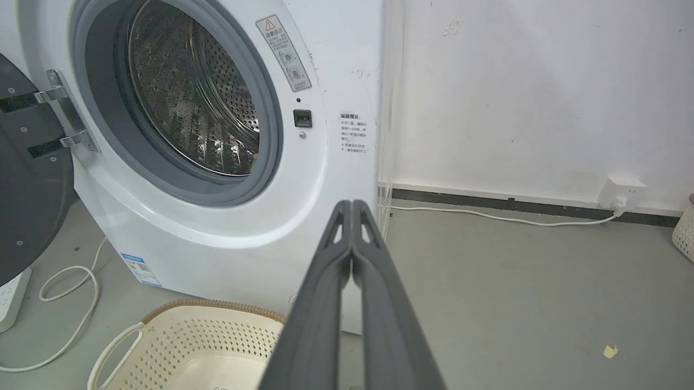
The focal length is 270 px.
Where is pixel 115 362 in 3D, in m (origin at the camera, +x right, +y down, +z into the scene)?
(-0.489, 0.370, 0.537)

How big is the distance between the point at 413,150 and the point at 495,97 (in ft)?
0.884

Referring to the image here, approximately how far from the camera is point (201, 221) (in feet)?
1.628

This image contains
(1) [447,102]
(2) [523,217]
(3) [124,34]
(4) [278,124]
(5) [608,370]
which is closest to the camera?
(4) [278,124]

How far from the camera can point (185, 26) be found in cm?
39.9

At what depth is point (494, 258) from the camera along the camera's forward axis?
735mm

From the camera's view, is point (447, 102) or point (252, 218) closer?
point (252, 218)

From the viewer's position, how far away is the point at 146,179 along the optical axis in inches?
18.54

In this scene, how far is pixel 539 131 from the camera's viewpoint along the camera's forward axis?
74.0cm

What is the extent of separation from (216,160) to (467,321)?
25.59 inches

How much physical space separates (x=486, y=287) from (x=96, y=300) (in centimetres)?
101.3

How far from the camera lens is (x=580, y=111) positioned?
69.0cm

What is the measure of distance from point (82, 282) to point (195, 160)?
1.871ft

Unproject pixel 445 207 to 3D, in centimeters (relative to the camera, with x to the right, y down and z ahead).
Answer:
(34.9, 6.0, 91.5)

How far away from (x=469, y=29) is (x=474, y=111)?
211 millimetres

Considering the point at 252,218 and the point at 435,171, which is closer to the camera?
the point at 252,218

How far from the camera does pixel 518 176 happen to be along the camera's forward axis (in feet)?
2.701

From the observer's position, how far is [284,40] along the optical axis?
286 millimetres

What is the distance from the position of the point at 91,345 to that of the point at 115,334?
0.169ft

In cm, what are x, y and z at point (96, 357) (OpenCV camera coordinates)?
(-54.3, 36.8, 54.5)

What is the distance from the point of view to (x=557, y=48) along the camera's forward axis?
62.9 cm

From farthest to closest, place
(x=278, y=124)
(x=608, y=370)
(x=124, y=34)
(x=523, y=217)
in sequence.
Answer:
(x=523, y=217) → (x=608, y=370) → (x=124, y=34) → (x=278, y=124)

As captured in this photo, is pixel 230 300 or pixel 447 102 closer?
pixel 230 300
